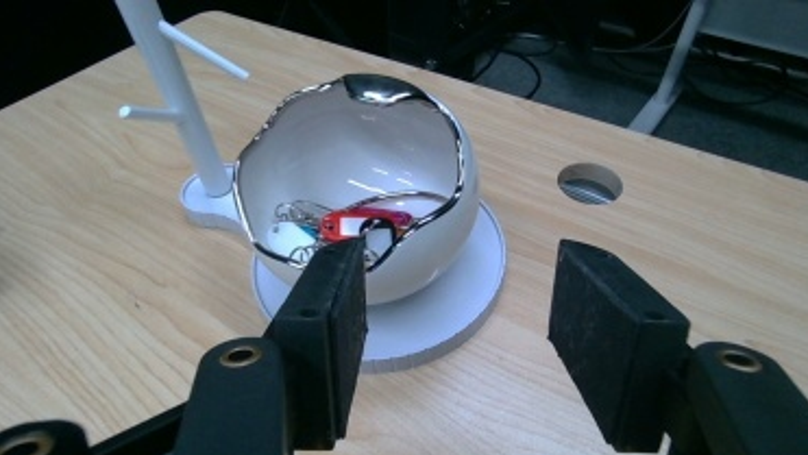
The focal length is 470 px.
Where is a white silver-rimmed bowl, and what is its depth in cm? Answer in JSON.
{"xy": [360, 146], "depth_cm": 30.8}
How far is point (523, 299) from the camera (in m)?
0.303
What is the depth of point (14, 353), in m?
0.294
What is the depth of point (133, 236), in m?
0.355
